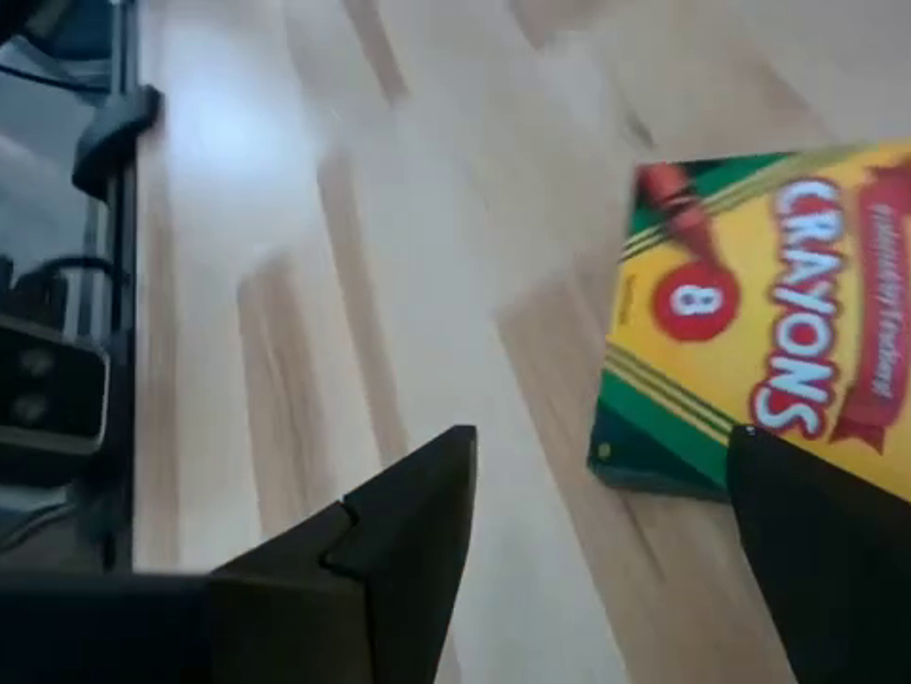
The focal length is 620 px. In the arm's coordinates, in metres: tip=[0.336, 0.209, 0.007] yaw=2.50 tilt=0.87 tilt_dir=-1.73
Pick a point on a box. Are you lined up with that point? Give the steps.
Box: pixel (883, 303)
Where the gripper would land if lowered straight down: (622, 460)
Error right in the picture ≈ 0.047 m
Error up in the picture ≈ 0.022 m
Picture right, in the arm's axes = (cos(yaw), sin(yaw)) = (cos(2.50), sin(2.50)) = (-0.801, 0.598)
Picture up, in the arm's axes = (-sin(yaw), cos(yaw)) = (-0.598, -0.801)
Move = error right · picture right + error up · picture up = 0.047 · (-0.801, 0.598) + 0.022 · (-0.598, -0.801) = (-0.051, 0.010) m
New position = tip + move = (0.336, 0.209) + (-0.051, 0.010) = (0.285, 0.219) m
Distance to move = √((-0.051)² + 0.010²) = 0.052 m
Lined up (within 0.02 m)? 0.052 ≥ 0.02, so no
